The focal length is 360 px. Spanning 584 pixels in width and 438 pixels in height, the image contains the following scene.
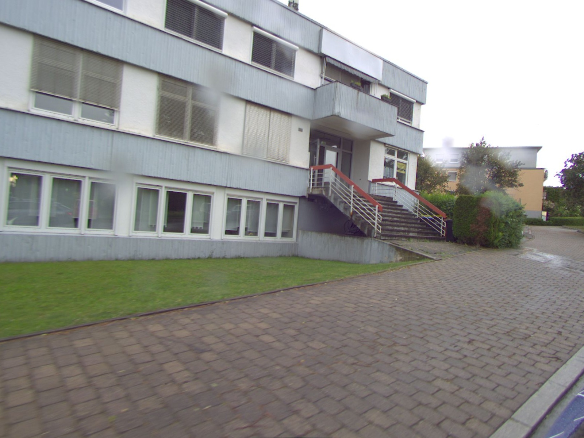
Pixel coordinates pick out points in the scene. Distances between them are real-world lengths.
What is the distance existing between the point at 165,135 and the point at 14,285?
670 cm

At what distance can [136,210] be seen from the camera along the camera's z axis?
11662 millimetres

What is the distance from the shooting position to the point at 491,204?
44.0ft

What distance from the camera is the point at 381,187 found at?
59.6 ft

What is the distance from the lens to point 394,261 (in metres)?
10.1

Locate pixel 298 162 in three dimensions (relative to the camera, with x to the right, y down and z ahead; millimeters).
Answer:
(266, -2284, 15131)

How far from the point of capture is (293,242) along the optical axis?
1504 centimetres

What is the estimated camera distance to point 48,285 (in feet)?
20.9

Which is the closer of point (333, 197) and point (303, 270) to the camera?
point (303, 270)

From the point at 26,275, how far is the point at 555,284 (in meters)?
10.7

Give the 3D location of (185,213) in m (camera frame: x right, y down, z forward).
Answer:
(-3.60, -0.19, 12.40)

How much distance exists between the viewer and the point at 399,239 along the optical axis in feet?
40.6

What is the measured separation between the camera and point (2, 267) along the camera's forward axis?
27.2 feet

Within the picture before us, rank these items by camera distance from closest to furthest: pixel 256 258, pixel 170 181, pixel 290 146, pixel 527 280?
pixel 527 280 < pixel 170 181 < pixel 256 258 < pixel 290 146

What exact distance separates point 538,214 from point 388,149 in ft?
127

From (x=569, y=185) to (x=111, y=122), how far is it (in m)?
31.4

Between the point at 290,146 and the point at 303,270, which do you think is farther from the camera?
the point at 290,146

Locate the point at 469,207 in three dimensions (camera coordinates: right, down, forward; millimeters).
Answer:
(6915, -428, 13980)

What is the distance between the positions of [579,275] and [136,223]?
485 inches

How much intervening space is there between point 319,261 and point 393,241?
2.46 meters

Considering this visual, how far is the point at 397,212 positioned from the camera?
1494 cm

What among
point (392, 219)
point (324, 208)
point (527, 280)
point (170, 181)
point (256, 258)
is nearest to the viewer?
point (527, 280)

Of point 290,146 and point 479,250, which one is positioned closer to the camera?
point 479,250
